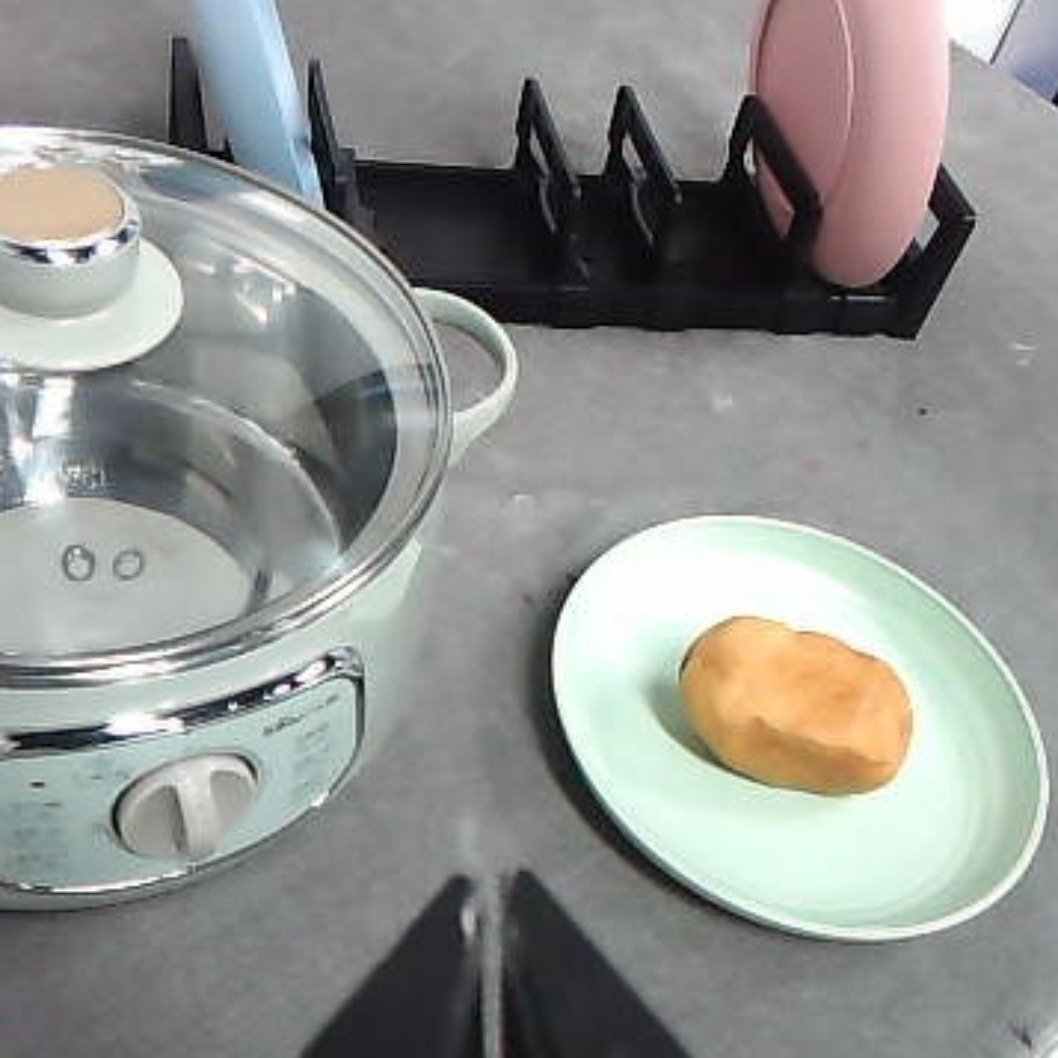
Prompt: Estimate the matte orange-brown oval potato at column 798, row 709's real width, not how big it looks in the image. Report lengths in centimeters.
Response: 5.9 centimeters

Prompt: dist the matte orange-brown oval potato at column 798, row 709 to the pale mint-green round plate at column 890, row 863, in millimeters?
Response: Close to 73 millimeters.

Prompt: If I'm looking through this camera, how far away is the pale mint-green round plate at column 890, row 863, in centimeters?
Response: I'd say 51.7 centimeters.

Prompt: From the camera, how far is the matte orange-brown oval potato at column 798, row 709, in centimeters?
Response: 50.4 centimeters or so.

